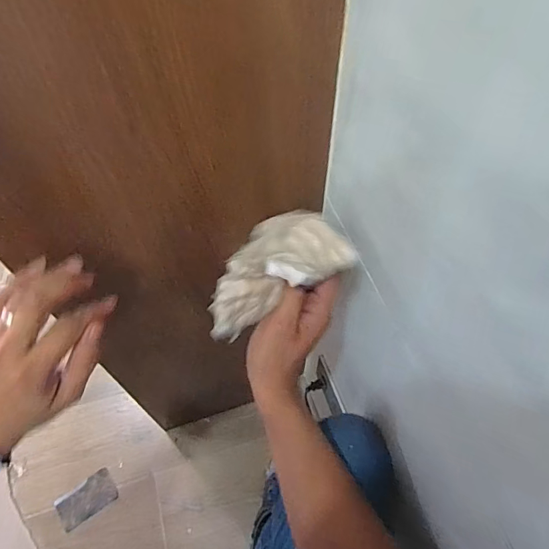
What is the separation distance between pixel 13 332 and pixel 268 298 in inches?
8.88

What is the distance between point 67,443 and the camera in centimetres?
95.3

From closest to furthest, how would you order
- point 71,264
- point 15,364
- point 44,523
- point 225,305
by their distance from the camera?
point 15,364, point 71,264, point 225,305, point 44,523

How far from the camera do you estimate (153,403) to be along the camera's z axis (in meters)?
0.97

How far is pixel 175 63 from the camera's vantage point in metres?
0.31

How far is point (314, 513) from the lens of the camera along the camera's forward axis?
382 mm

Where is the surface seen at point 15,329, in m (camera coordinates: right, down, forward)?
(-0.201, 0.043, 0.330)

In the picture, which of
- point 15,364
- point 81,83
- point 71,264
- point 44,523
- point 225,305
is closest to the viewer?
point 81,83

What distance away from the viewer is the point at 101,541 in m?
0.86

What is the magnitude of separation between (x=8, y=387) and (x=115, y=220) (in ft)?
0.56

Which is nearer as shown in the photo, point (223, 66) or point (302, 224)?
point (223, 66)

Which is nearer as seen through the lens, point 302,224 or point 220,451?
point 302,224

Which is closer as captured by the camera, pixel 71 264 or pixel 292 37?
pixel 292 37

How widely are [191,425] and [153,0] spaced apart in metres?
0.89

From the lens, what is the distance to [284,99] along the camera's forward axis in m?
0.36

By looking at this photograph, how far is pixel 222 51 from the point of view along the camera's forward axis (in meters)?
0.31

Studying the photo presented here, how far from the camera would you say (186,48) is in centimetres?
29.9

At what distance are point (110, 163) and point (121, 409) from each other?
2.591 ft

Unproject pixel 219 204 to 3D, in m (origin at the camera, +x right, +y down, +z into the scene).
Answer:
(-0.057, -0.073, 0.439)

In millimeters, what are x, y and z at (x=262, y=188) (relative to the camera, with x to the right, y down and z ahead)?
(-13, -89, 438)

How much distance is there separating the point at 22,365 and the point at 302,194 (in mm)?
305

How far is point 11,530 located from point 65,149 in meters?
0.85

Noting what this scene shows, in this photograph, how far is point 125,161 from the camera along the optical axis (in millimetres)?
362
